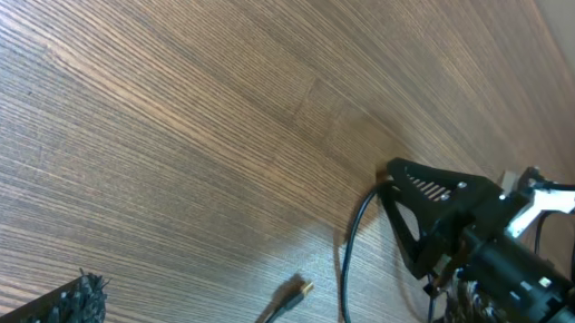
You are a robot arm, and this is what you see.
- the camera and the surface at column 475, row 35 more than 27 inches apart? Answer yes or no.
- no
- Tell me the distance from the viewpoint to the surface at column 275, row 196.
- about 11.5 inches
- Judge whether the surface at column 516, row 152 lies more than 10 inches away from the camera. Answer yes or no.
- yes
- Would you say the surface at column 571, row 290 or the surface at column 371, row 235 is farther from the camera?
- the surface at column 371, row 235
- So how far away from us is the surface at column 331, row 137 in this picture?
- about 12.5 inches
